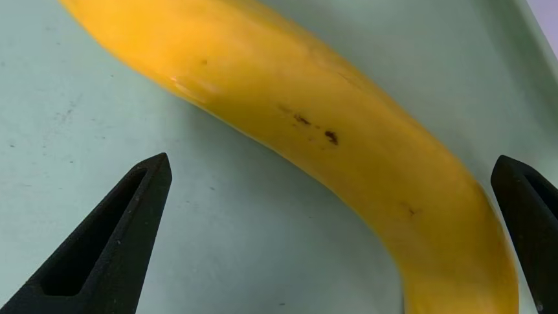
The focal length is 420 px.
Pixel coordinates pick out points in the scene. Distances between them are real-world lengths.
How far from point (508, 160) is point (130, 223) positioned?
3.90 inches

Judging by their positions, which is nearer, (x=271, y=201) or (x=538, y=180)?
(x=538, y=180)

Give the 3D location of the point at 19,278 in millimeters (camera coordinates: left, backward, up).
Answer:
(104, -169, -49)

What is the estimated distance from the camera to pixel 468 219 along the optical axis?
113 mm

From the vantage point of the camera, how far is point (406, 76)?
5.69 inches

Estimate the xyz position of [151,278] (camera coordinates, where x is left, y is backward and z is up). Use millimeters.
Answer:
(50, -164, -48)

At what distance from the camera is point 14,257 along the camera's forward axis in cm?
16.7

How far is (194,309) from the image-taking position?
0.539 ft

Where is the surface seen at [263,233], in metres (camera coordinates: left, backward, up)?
(0.006, -0.157, -0.029)

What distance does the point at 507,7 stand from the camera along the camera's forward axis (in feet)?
0.442

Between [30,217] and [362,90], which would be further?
[30,217]

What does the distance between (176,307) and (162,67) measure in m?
0.098

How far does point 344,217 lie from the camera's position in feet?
0.505

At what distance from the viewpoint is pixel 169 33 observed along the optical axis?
0.370 feet

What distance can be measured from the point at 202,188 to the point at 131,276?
6.7 cm

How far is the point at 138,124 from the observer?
0.155 meters

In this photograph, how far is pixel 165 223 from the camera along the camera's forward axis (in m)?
0.160

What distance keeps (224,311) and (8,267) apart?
0.088m

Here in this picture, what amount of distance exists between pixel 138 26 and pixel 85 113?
56mm

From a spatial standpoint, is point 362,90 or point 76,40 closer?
point 362,90

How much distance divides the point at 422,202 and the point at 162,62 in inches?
3.13
